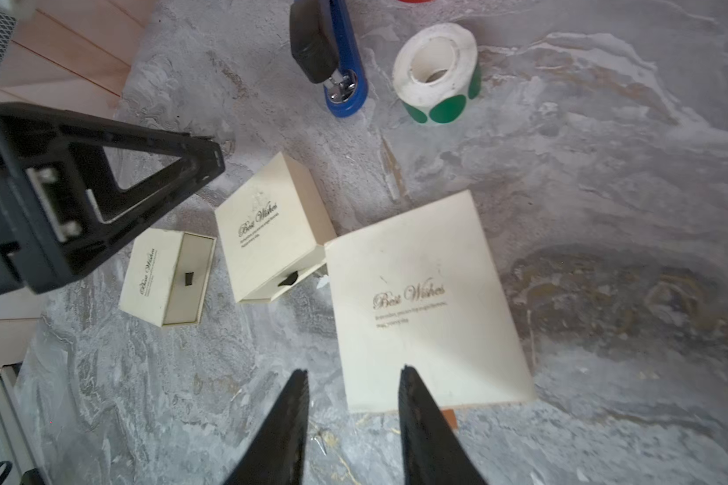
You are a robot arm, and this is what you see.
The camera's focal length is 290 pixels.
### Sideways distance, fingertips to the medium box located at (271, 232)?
left 64mm

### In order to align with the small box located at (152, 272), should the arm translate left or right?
left

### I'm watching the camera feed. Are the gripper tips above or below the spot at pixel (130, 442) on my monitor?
above

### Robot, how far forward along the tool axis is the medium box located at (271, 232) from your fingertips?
about 126mm

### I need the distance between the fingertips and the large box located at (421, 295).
about 71mm

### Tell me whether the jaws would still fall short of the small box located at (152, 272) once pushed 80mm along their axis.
yes

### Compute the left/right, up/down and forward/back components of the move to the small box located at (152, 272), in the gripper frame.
left 192mm, down 78mm and forward 162mm

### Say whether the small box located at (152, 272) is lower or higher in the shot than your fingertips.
higher

